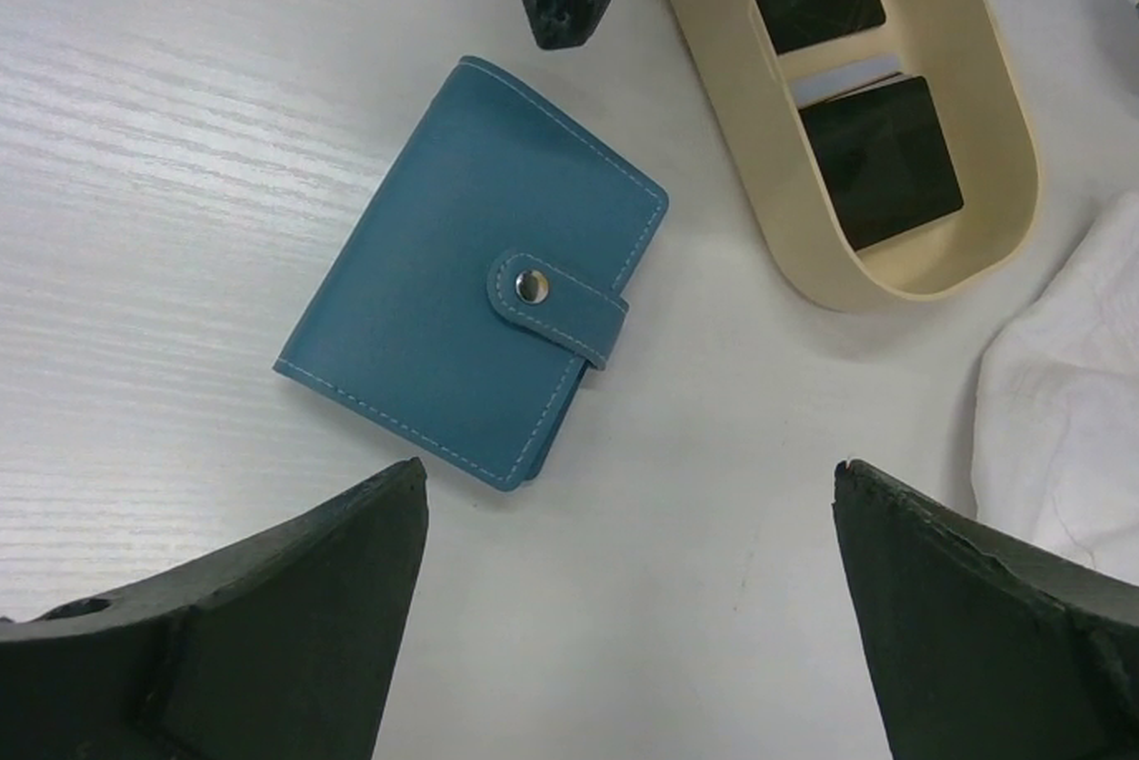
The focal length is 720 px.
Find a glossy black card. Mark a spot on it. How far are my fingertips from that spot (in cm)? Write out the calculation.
Where the fingertips would meet: at (627, 474), depth ≈ 15.0 cm
Glossy black card: at (874, 129), depth ≈ 26.4 cm
Forward = object depth - fingertip depth = 26.4 - 15.0 = 11.4 cm
Right of the fingertips ≈ 9.0 cm
Down from the fingertips ≈ -11.4 cm
Total distance = sqrt(forward^2 + right^2 + down^2) = sqrt(11.4^2 + 9.0^2 + (-11.4)^2) = 18.5 cm
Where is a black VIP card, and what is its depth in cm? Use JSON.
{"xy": [807, 30], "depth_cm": 26.5}
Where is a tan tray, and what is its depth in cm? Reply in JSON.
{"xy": [939, 33], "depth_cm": 27.0}
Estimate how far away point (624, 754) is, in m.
0.231
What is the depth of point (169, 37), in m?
0.189
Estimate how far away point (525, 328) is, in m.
0.200
